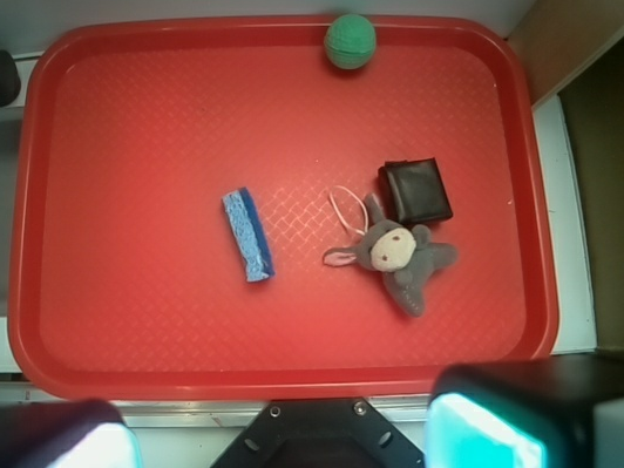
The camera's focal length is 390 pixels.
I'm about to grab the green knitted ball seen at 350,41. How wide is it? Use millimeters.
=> 40
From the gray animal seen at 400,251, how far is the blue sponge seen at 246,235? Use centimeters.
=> 10.6
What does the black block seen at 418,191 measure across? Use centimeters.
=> 4.1
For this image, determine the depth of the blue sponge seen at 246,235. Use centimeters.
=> 27.2
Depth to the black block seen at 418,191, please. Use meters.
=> 0.274
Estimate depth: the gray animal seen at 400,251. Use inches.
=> 10.2
